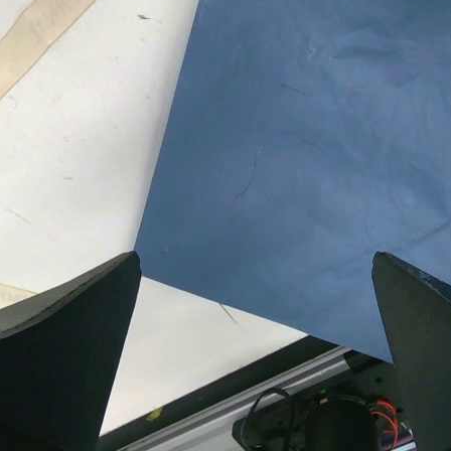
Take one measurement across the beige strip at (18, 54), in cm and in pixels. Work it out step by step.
True size ≈ 2.5 cm
Endpoints: (2, 39), (31, 67)
Size in pixels = √((31 - 2)² + (67 - 39)²) = 40 px
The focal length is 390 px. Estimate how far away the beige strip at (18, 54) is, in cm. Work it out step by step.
Depth = focal length × true size / size in pixels = 390 × 2.5 / 40 = 24.4 cm
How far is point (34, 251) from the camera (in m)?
0.307
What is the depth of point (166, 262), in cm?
30.4
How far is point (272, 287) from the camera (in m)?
0.307
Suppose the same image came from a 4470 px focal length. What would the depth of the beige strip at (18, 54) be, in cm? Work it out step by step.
Depth = focal length × true size / size in pixels = 4470 × 2.5 / 40 = 279.4 cm
